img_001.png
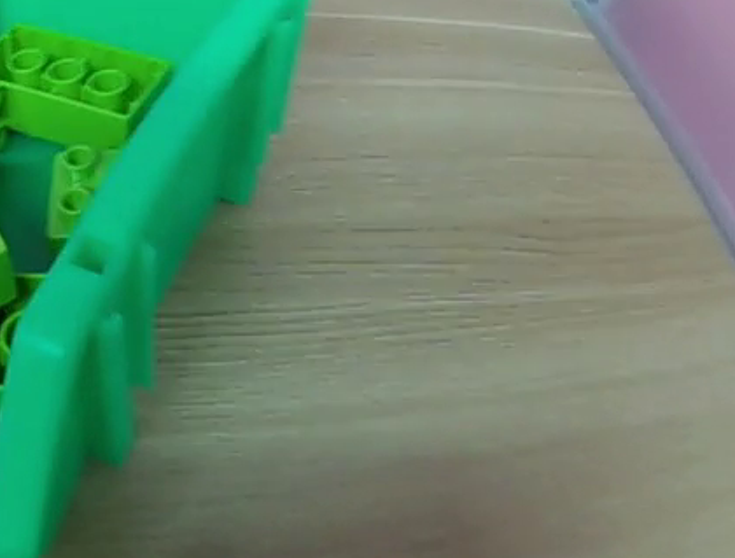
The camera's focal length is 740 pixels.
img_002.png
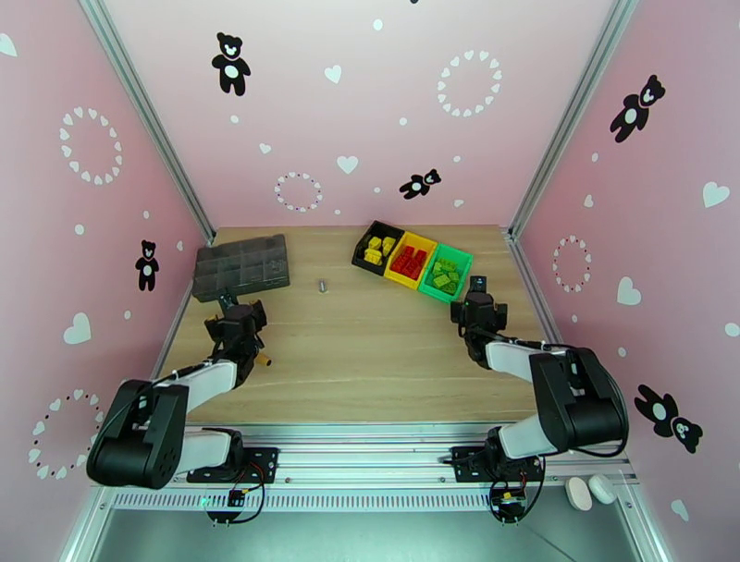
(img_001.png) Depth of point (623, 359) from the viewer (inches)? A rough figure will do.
~9 in.

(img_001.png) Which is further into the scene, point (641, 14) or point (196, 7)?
Point (641, 14).

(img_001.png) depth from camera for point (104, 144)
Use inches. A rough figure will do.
~8 in.

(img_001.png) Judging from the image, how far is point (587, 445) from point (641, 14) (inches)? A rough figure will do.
~13 in.

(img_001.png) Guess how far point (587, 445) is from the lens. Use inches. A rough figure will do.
~8 in.

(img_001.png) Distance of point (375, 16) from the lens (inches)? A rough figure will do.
~12 in.

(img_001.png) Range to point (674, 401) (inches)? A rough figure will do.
~9 in.

